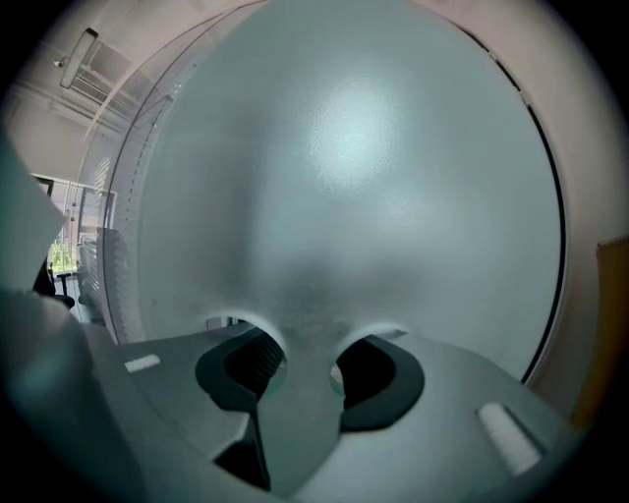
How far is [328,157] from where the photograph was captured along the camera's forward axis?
12.7cm

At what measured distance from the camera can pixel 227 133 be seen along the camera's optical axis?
0.124m

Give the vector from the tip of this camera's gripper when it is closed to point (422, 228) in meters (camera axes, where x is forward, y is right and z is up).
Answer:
(0.020, 0.114, 0.071)

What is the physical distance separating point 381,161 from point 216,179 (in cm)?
16.5

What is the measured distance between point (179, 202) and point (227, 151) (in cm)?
7.4

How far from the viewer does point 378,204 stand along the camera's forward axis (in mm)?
126

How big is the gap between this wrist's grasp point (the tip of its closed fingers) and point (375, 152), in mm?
162

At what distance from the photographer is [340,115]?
0.419 ft

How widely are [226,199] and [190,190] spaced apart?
0.046m

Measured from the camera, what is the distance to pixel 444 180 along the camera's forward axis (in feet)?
0.402

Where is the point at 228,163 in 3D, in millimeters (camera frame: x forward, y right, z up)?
(128, -86, 85)

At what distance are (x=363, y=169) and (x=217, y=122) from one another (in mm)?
170

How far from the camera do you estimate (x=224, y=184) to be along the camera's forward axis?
0.422 feet

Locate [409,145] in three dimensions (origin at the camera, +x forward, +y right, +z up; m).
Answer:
(0.128, 0.106, 0.111)

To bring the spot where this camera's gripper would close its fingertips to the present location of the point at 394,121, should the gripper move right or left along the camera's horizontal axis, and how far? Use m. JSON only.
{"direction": "right", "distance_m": 0.101}

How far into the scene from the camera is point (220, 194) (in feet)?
0.422

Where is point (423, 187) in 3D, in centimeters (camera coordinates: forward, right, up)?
(12.5, 11.2, 6.1)

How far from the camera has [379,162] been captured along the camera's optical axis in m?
0.126

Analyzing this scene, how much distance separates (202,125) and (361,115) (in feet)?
0.600

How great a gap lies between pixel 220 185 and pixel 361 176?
13.7cm

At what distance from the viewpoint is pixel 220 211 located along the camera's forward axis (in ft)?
0.425
